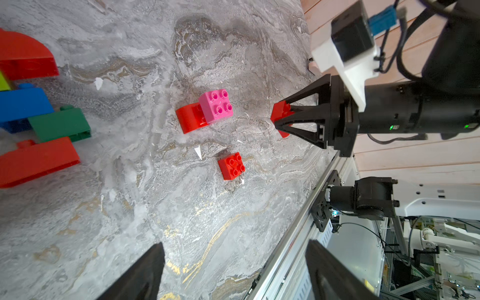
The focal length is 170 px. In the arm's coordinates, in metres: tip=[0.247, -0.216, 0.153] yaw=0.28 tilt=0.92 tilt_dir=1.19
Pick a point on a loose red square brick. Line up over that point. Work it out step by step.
Loose red square brick: at (232, 165)
Spot straight below the gripper: (162, 219)
Error right in the picture ≈ 0.089 m
Error up in the picture ≈ 0.066 m
Picture right, in the arm's axes = (cos(yaw), sin(yaw)) = (cos(0.28), sin(0.28)) = (0.961, 0.276)
Picture up, in the arm's axes = (-sin(yaw), cos(yaw)) = (-0.276, 0.961)
Move = error right * picture right + error up * picture up = 0.089 * (0.961, 0.276) + 0.066 * (-0.276, 0.961) = (0.067, 0.088) m
New position = tip + move = (0.247, -0.216) + (0.067, 0.088) = (0.314, -0.128) m
Distance to move = sqrt(0.067^2 + 0.088^2) = 0.111 m
Already lined up (within 0.02 m)? 0.111 >= 0.02, so no
